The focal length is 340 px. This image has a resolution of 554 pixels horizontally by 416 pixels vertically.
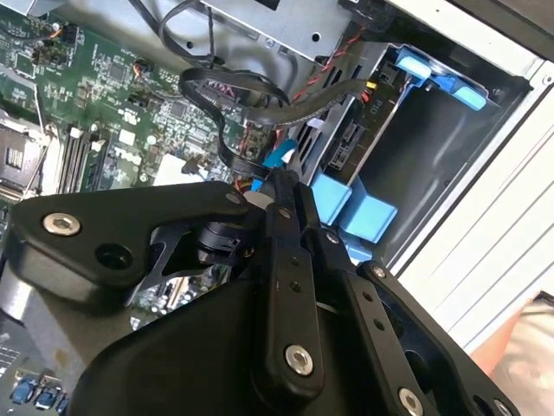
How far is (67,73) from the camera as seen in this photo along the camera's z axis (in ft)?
0.989

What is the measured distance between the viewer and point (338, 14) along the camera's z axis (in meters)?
0.203

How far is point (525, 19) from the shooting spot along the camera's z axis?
14.1 cm

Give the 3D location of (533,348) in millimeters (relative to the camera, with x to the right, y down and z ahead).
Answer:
(452, 249, 594)

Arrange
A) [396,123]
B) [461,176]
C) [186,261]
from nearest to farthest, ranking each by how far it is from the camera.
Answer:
[186,261], [461,176], [396,123]

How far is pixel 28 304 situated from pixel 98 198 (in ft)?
0.088

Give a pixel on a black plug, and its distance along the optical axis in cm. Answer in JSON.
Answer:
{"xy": [381, 100], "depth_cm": 17.2}

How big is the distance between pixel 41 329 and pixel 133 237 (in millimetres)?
24

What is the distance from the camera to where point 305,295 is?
0.275ft

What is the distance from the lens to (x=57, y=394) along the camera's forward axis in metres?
0.335

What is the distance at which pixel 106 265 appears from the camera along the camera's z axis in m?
0.069

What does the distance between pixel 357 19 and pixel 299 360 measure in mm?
187

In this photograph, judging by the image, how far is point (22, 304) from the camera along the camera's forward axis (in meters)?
0.066

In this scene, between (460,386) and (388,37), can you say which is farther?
(388,37)

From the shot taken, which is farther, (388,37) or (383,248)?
(383,248)

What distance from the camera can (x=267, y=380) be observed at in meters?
0.061

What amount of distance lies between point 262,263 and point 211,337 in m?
0.028

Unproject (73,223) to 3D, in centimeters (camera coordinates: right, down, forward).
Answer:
(-4.3, 0.3, 7.1)
